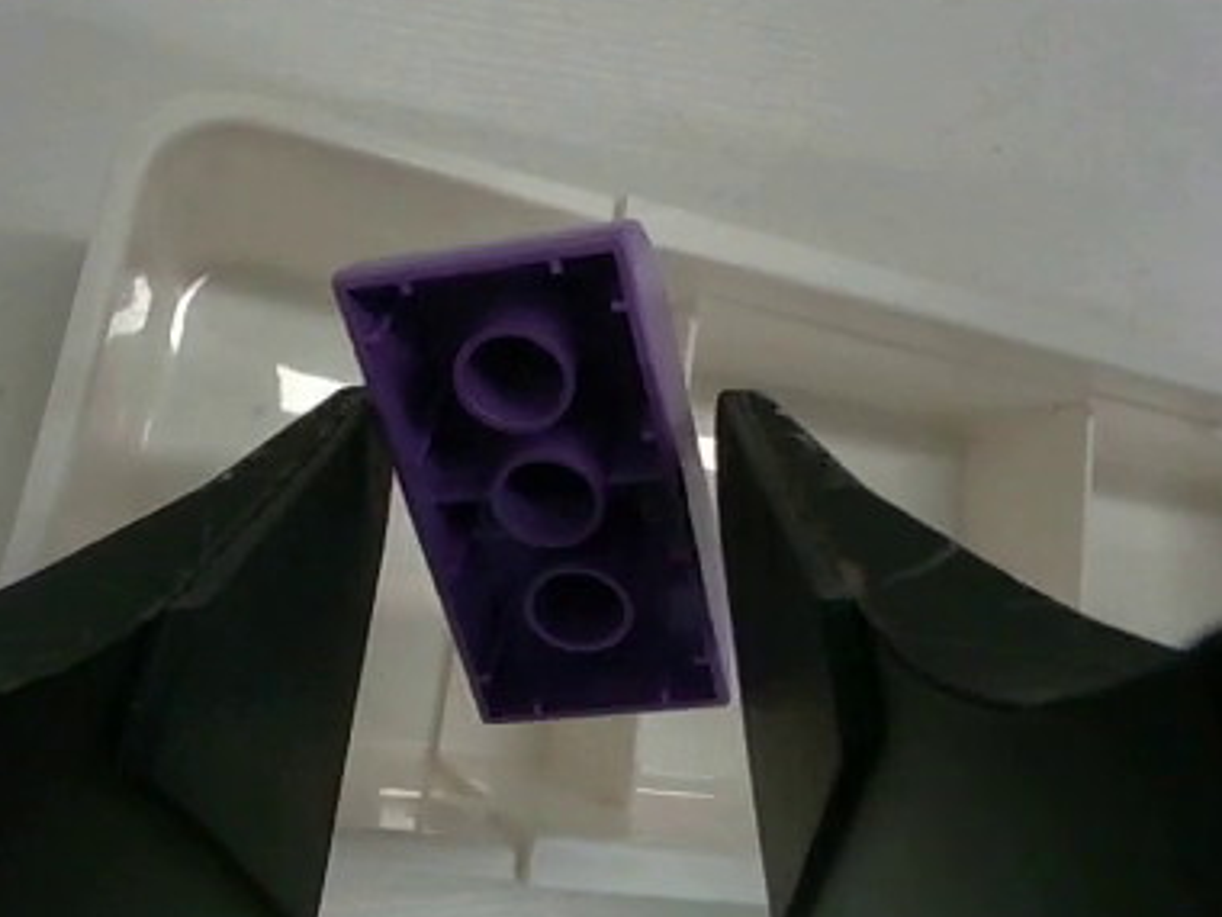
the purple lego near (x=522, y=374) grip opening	3.1 centimeters
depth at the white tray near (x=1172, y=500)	29.4 centimeters
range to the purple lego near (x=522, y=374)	14.3 centimeters
